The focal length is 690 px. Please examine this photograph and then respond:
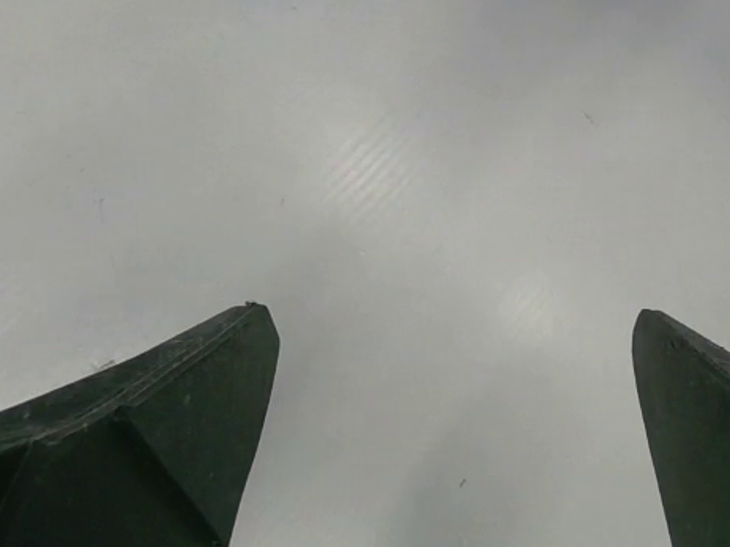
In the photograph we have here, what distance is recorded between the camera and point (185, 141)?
1.137ft

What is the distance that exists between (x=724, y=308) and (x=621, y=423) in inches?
4.51

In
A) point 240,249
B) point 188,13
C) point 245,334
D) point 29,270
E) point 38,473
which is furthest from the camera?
point 188,13

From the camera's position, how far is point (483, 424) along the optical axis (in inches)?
13.61

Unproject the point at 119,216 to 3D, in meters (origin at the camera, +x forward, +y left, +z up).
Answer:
(0.329, 0.109, 0.026)

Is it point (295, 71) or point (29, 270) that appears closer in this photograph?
point (29, 270)

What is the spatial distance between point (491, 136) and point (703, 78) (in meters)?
0.196

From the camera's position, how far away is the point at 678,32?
47.1 cm

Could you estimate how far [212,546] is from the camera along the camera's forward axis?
12.3 cm

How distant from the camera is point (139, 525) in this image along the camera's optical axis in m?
0.098

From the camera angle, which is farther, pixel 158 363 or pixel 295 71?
pixel 295 71

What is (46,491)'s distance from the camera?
7.9 cm

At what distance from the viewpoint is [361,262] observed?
1.158 feet

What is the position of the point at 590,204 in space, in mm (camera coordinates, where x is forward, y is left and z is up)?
(403, -138, 42)

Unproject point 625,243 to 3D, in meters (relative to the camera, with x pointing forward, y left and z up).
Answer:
(0.402, -0.160, 0.018)

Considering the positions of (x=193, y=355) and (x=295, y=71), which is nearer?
(x=193, y=355)

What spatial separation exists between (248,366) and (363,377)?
0.203m

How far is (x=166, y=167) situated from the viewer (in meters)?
0.340

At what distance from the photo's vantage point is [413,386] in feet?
1.120

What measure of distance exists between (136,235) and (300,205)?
0.251 ft

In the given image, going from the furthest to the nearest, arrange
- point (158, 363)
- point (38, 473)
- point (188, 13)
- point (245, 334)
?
1. point (188, 13)
2. point (245, 334)
3. point (158, 363)
4. point (38, 473)

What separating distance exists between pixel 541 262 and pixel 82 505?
1.073 feet

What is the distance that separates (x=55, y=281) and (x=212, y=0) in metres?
0.166
